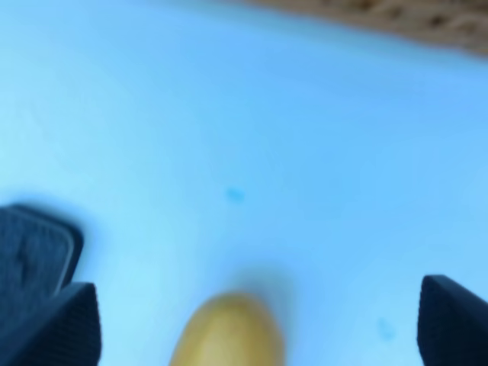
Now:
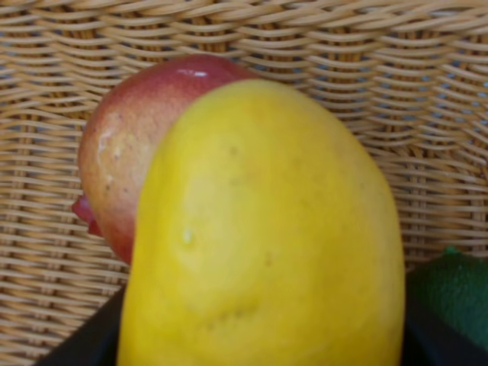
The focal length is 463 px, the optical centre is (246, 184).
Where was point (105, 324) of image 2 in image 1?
on the gripper
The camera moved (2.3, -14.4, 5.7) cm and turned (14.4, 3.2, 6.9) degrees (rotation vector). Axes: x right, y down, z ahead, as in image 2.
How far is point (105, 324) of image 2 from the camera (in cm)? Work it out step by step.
In image 1: it moves with the camera, so can't triangulate
Estimated depth ~ 9.4 cm
